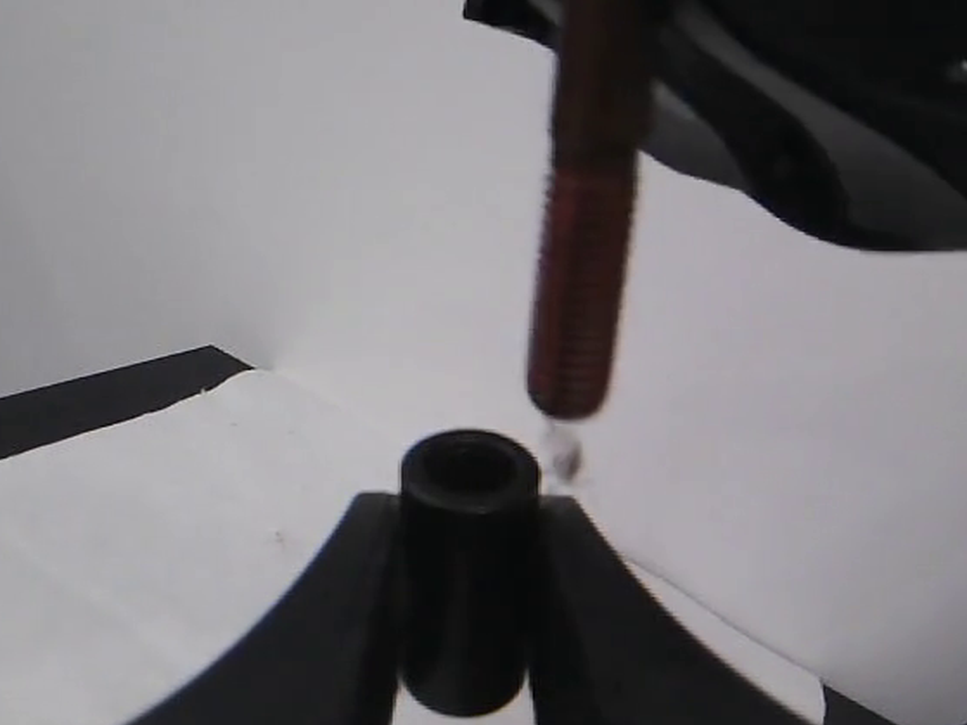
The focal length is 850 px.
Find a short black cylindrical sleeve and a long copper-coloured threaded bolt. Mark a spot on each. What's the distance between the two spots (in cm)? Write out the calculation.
Short black cylindrical sleeve: at (471, 564), depth ≈ 10.2 cm
Long copper-coloured threaded bolt: at (583, 201), depth ≈ 8.3 cm
Difference across the image ≈ 4.2 cm
Depth difference = 10.2 - 8.3 = 1.9 cm
Total distance = √(difference across the image² + depth difference²) = √(4.2² + 1.9²) = 4.6 cm
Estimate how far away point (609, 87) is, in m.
0.08
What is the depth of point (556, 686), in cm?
9.4
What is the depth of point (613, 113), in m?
0.08
